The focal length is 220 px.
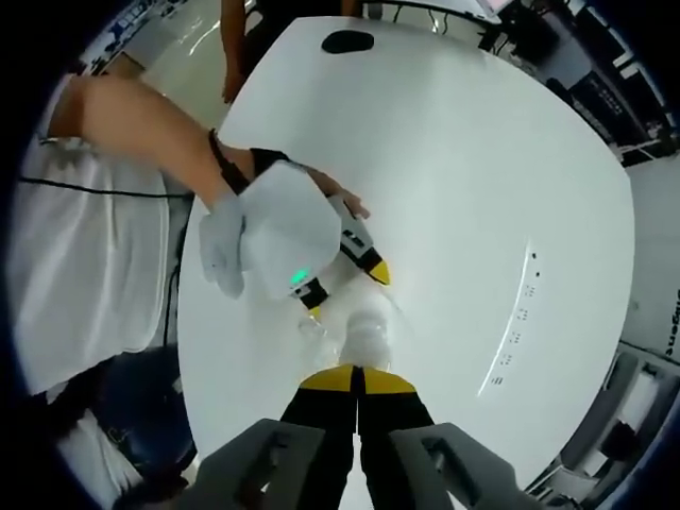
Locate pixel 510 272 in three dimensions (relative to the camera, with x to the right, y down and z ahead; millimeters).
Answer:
(258, 16, 298)

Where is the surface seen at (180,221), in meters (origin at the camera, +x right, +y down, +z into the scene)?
(-0.292, -0.071, 0.300)

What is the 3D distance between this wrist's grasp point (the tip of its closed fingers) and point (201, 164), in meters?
0.196

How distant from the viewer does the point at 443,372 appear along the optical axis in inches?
12.10

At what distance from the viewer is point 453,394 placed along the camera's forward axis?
0.309m

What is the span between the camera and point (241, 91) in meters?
0.299

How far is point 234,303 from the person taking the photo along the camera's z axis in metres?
0.307

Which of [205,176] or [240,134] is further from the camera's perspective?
[240,134]

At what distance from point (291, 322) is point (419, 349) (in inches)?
7.51

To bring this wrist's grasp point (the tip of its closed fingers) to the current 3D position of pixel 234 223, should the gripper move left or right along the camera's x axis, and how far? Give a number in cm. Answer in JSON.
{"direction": "left", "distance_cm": 7.7}

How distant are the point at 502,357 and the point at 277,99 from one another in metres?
0.593

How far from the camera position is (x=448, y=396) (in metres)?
0.309

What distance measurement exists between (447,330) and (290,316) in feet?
0.761

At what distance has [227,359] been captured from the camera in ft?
1.015

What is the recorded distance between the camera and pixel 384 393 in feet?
0.276

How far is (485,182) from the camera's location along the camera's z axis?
29.2 cm

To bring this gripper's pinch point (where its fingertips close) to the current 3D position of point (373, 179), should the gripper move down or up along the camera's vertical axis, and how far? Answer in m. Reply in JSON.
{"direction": "up", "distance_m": 0.172}

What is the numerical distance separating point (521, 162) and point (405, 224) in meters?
0.265

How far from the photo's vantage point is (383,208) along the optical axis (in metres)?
0.298

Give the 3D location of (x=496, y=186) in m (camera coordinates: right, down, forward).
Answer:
(0.234, -0.123, 0.292)

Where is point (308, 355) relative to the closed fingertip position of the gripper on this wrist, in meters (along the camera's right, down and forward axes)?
(-0.073, 0.082, 0.182)

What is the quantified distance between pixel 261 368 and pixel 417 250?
297 mm

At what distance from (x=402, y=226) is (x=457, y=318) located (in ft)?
0.521

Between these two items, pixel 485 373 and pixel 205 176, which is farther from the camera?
pixel 485 373
